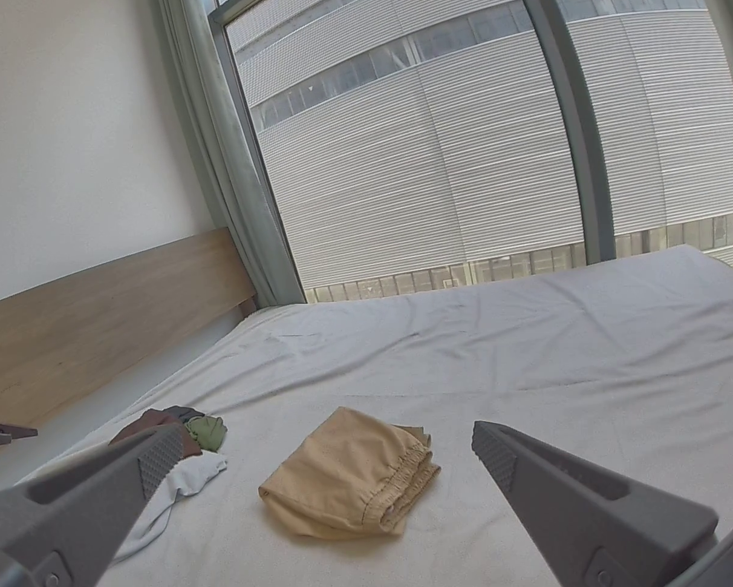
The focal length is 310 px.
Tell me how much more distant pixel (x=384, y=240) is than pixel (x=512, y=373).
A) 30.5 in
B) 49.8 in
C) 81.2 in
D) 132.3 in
A

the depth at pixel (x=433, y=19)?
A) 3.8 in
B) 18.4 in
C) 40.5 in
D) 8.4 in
C

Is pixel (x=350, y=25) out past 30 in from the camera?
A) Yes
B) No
A

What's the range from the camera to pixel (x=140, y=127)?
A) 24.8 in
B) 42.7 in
B

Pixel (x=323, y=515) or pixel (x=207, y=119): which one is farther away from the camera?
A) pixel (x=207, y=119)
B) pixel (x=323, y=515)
A

